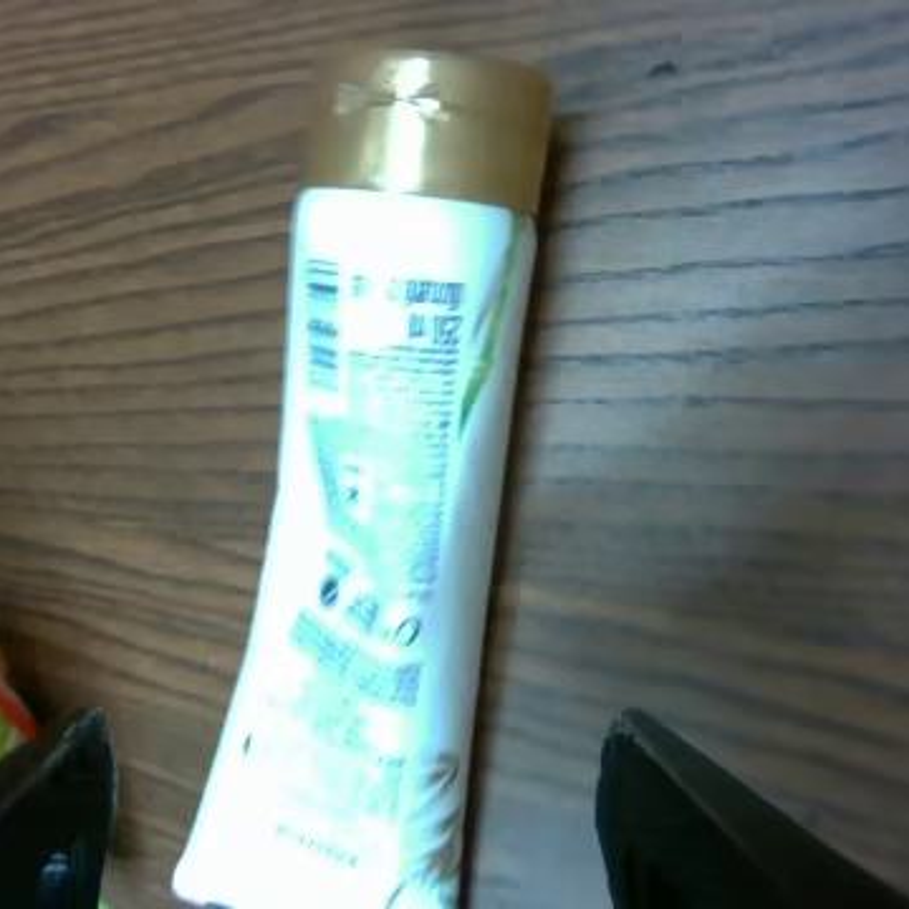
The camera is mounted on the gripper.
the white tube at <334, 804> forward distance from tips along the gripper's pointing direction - 2.4 inches
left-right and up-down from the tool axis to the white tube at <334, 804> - 0.2 inches left, 3.0 inches down
